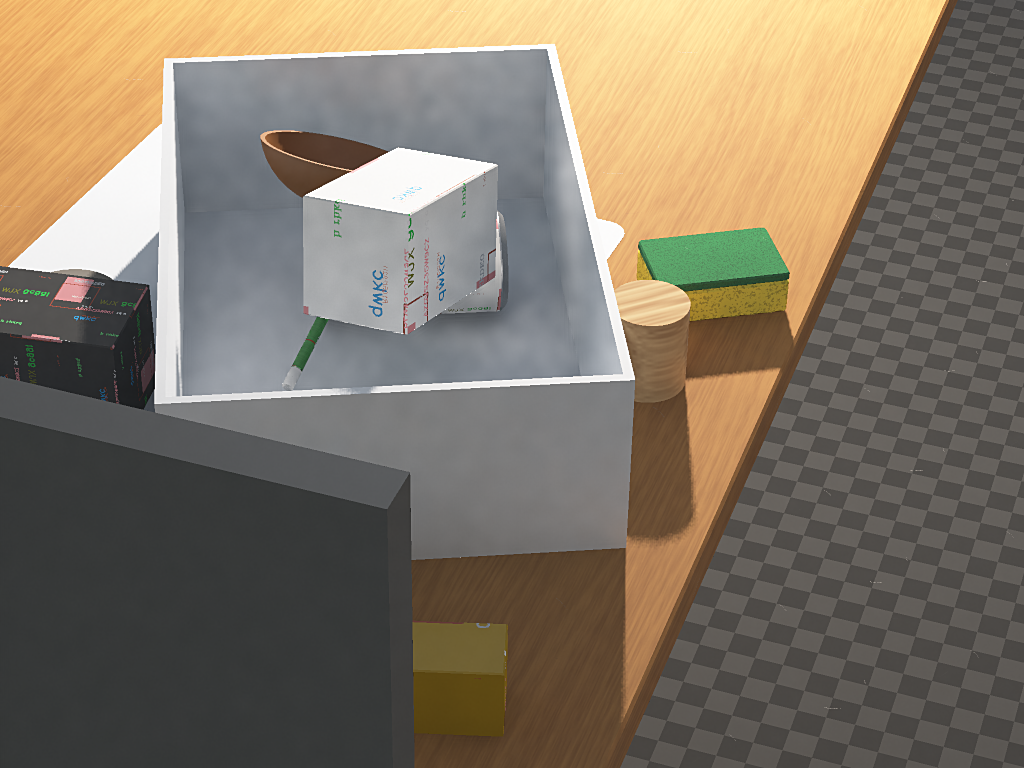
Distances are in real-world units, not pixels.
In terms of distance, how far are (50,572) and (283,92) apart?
2.696 feet

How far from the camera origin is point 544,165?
1.666 metres

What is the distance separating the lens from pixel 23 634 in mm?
857

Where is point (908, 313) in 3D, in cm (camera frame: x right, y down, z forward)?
(45.3, -8.1, 275.9)

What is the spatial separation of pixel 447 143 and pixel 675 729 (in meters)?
0.769

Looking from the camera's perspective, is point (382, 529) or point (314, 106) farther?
point (314, 106)

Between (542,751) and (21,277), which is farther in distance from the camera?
(21,277)

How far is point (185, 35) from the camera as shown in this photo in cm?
187.2

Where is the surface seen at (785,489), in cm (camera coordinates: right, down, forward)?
(28.3, 10.9, 249.9)

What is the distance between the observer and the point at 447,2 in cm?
192.1

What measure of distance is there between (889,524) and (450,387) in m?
1.230

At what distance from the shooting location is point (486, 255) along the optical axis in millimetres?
1475

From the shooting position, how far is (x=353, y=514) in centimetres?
76.9

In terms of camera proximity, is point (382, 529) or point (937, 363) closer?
point (382, 529)

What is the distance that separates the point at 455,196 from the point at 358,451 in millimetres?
183

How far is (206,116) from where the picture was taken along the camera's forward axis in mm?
1618

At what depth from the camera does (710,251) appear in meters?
1.581
